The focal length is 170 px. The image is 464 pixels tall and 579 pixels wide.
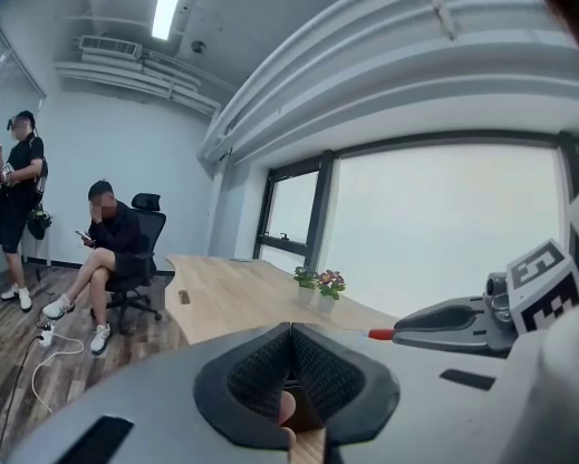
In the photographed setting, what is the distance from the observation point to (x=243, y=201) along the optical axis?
6.214 feet

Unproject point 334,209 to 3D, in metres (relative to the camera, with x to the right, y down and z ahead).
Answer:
(0.370, -0.192, 1.375)

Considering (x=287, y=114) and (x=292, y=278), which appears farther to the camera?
(x=287, y=114)

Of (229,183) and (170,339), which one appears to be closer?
(170,339)

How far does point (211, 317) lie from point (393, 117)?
1280mm

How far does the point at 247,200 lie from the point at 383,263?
1541 mm

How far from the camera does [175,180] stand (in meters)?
2.227

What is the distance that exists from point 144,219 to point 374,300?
6.803 feet

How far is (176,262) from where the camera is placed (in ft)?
2.755

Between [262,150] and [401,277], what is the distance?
176.7 cm

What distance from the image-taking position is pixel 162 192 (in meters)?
2.124

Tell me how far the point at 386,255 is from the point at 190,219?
2643mm

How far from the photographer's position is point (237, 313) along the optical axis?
1.495ft

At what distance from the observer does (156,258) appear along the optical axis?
2138 mm

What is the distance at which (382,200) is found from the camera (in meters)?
1.080

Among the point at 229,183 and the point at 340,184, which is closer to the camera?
the point at 340,184

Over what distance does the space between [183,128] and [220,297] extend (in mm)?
2850

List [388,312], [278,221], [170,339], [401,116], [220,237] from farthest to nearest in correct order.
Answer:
[220,237], [278,221], [170,339], [388,312], [401,116]

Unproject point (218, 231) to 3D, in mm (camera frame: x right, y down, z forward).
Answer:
(-1058, -16, 2385)

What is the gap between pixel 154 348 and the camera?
87.2 cm

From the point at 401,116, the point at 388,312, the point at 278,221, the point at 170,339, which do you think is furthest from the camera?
the point at 278,221

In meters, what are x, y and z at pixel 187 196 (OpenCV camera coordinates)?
(-1.577, -0.566, 2.377)

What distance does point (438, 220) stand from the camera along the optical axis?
79.2cm
